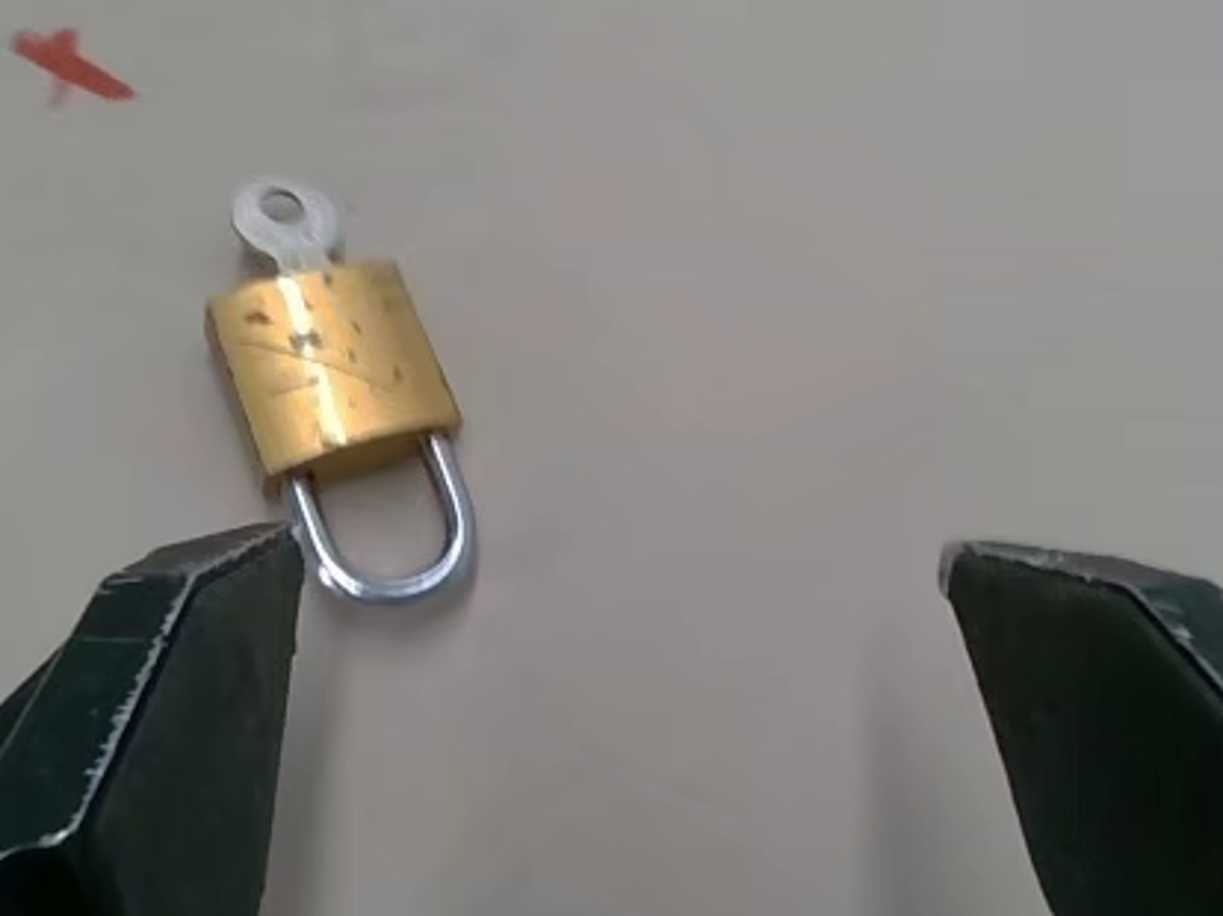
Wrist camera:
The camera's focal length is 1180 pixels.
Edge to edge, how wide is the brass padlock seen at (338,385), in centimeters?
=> I'd put it at 2.5 cm.
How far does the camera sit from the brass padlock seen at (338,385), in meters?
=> It's roughly 0.133 m from the lens.
